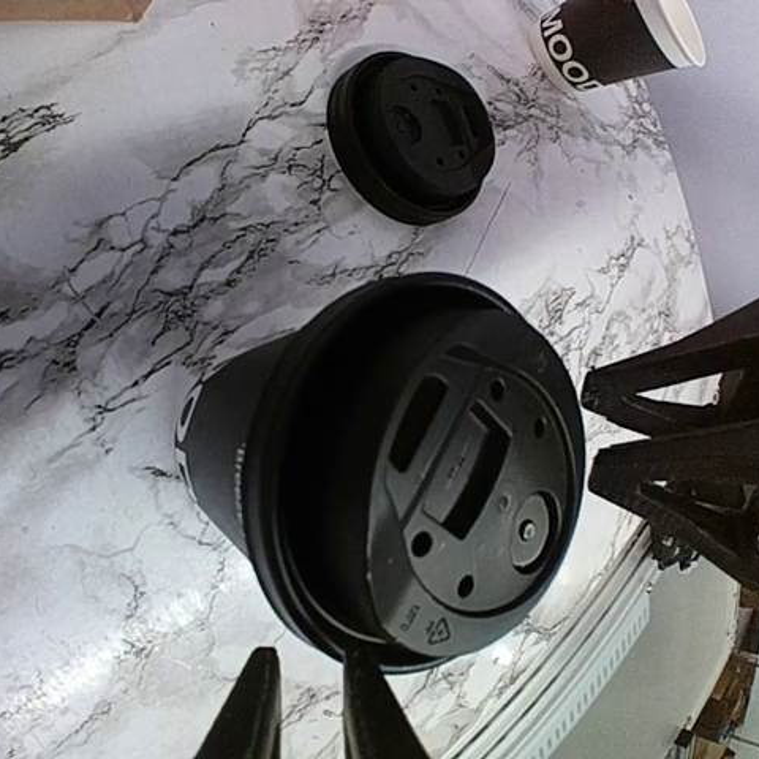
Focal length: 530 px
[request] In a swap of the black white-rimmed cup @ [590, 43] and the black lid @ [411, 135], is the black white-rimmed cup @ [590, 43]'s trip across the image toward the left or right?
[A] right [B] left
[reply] [B]
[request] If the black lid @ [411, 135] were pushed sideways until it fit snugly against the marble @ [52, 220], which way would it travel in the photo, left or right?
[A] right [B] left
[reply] [B]
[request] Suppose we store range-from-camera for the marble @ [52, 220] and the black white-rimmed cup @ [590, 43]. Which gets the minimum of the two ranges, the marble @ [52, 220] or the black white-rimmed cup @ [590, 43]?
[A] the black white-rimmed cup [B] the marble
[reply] [B]
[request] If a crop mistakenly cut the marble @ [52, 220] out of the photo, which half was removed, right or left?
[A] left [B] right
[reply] [A]
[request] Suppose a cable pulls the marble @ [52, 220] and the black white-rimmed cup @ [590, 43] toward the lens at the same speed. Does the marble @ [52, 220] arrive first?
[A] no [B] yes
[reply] [B]
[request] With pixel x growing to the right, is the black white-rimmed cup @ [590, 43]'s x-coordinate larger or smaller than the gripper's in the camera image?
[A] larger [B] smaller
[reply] [A]
